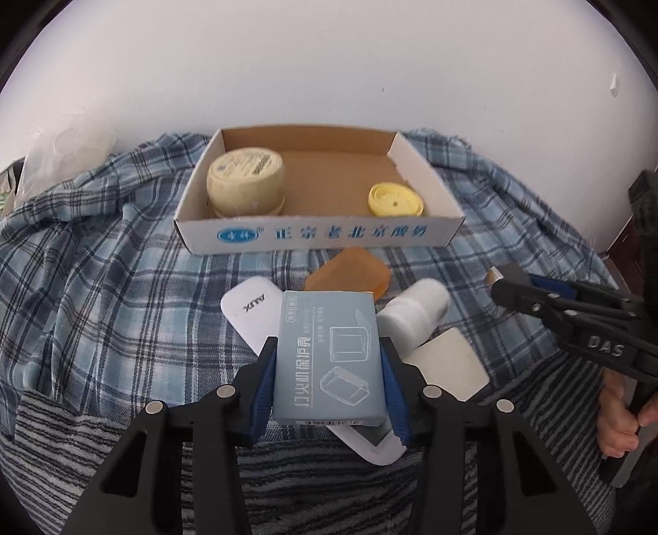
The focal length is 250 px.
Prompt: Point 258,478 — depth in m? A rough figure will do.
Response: 0.09 m

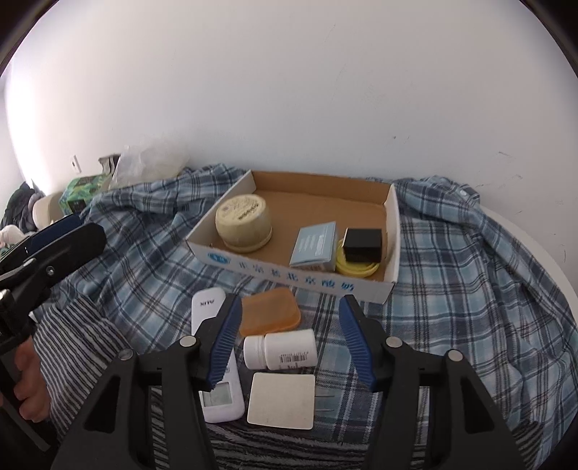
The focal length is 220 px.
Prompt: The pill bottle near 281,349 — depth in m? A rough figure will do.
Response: 0.16 m

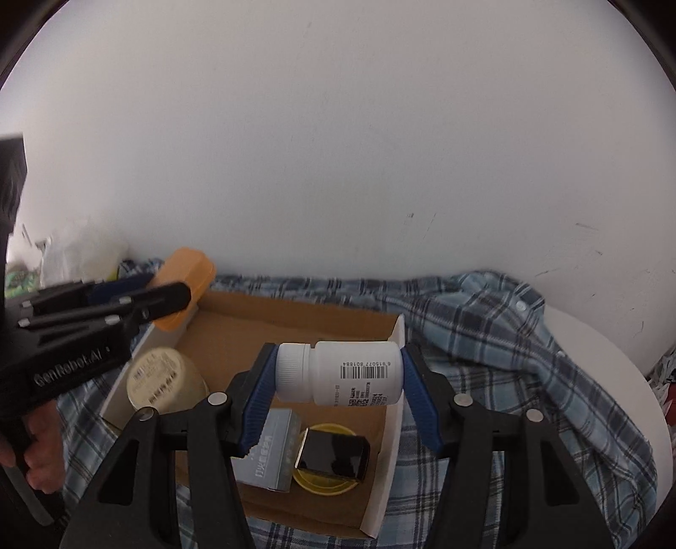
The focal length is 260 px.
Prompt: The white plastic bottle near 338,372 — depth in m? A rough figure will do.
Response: 0.10 m

